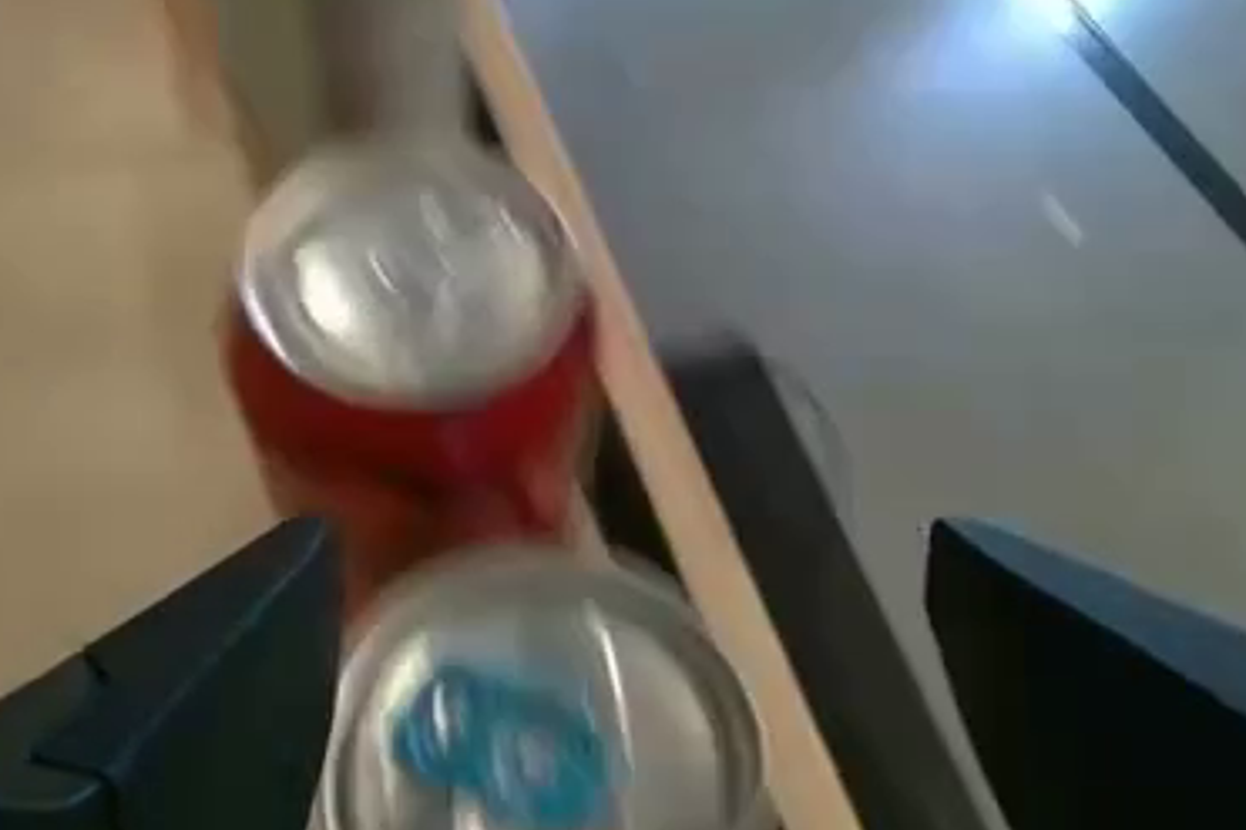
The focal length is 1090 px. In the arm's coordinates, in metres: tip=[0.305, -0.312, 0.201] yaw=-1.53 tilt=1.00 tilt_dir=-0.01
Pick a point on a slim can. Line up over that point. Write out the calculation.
Slim can: at (545, 811)
Going straight down, the gripper lands at: (626, 670)
Error right in the picture: about -0.010 m
Error up in the picture: about -0.016 m
Picture right, in the arm's axes = (cos(yaw), sin(yaw)) = (cos(-1.53), sin(-1.53)) = (0.041, -0.999)
Picture up, in the arm's axes = (-sin(yaw), cos(yaw)) = (0.999, 0.041)
Move = error right * picture right + error up * picture up = -0.010 * (0.041, -0.999) + (-0.016) * (0.999, 0.041) = (-0.016, 0.009) m
Goal = tip + move = (0.305, -0.312) + (-0.016, 0.009) = (0.289, -0.303) m
Length of the move = sqrt((-0.016)^2 + 0.009^2) = 0.018 m
Lined up to begin with (within 0.02 m)? 0.018 < 0.02, so yes
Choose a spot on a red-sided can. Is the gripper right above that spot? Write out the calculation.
Red-sided can: at (411, 334)
Going straight down, the gripper lands at: (626, 670)
Error right in the picture: about -0.031 m
Error up in the picture: about 0.057 m
Picture right, in the arm's axes = (cos(yaw), sin(yaw)) = (cos(-1.53), sin(-1.53)) = (0.041, -0.999)
Picture up, in the arm's axes = (-sin(yaw), cos(yaw)) = (0.999, 0.041)
Move = error right * picture right + error up * picture up = -0.031 * (0.041, -0.999) + 0.057 * (0.999, 0.041) = (0.056, 0.033) m
Goal = tip + move = (0.305, -0.312) + (0.056, 0.033) = (0.361, -0.279) m
Length of the move = sqrt(0.056^2 + 0.033^2) = 0.065 m
Lined up (within 0.02 m)? 0.065 >= 0.02, so no
